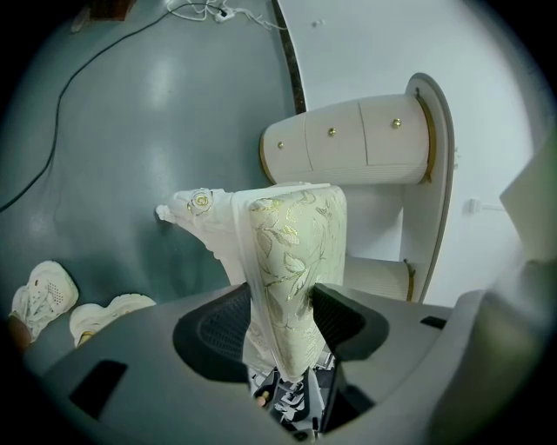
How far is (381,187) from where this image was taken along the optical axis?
523 mm

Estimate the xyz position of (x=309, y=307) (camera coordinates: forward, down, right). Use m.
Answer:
(0.094, 0.070, 0.024)

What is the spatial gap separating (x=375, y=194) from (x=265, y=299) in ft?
2.256

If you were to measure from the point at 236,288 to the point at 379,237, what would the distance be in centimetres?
76.1

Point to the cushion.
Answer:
(291, 270)

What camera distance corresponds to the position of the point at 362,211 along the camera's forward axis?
2.007 feet

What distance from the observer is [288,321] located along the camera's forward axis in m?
0.087

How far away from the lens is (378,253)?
0.622 meters

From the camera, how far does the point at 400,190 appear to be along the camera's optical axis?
475 mm

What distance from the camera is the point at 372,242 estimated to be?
2.047 feet

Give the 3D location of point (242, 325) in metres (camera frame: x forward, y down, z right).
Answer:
(0.077, 0.074, -0.026)

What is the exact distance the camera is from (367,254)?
66.0 centimetres

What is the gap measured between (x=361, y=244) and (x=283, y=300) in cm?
74.3

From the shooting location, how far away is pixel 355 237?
0.678 meters
